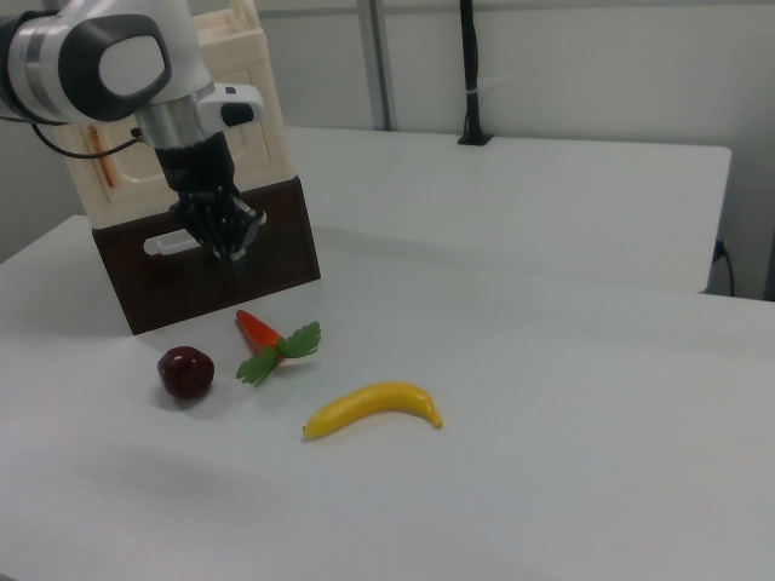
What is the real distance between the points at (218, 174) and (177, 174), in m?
0.043
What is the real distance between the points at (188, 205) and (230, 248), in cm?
6.8
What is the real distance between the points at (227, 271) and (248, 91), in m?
0.218
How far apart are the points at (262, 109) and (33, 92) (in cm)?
21.6
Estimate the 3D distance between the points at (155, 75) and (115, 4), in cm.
6.8
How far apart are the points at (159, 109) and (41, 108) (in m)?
0.109
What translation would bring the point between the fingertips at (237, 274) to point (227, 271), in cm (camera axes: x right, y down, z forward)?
-1.1, -0.3, -1.1
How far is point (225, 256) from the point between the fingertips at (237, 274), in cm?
3.6
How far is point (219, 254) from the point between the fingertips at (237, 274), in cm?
3.6
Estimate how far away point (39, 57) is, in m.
0.633
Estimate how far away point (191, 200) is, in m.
0.833
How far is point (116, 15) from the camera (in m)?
0.654
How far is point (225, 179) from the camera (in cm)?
79.6
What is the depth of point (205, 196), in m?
0.817
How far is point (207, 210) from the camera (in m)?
0.814
